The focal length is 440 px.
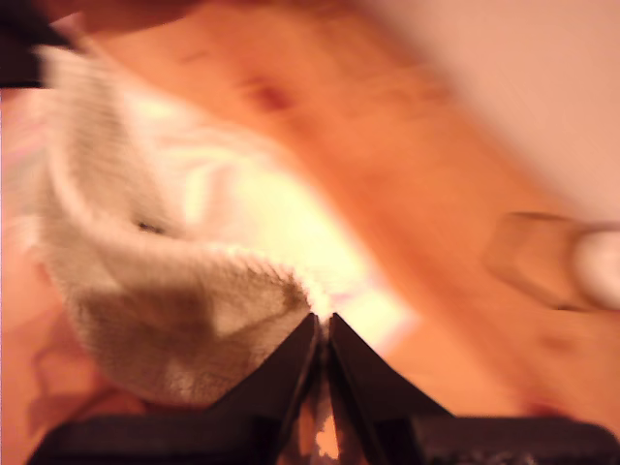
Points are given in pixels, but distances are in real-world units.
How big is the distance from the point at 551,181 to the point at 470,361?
25.0 centimetres

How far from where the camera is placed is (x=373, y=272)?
0.39 m

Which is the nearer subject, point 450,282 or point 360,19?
point 450,282

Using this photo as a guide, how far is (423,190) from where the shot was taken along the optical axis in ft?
1.47

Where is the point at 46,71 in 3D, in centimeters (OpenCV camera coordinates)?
(-11.8, -7.1, 19.4)

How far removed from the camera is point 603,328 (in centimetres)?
42.7

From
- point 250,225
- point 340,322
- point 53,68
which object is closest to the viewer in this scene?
point 340,322

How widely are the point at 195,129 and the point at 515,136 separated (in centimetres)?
36.3

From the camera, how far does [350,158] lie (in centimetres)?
44.5

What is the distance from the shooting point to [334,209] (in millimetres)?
411

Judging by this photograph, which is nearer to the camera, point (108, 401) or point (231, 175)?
point (108, 401)

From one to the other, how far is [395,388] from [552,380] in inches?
14.54

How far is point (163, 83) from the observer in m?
0.43

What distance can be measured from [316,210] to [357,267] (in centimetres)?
6.5

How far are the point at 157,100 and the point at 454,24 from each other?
1.134ft

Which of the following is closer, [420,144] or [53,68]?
[53,68]

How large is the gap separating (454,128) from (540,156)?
0.341ft

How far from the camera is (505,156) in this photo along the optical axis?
502 mm

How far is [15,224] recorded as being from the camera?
1.105 feet

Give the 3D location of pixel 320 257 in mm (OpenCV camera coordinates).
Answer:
(4, 22, 380)

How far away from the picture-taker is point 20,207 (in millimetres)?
343

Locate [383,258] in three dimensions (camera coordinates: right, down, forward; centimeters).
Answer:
(6.1, 2.4, 40.1)

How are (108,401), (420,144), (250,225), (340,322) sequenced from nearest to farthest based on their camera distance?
(340,322), (108,401), (250,225), (420,144)
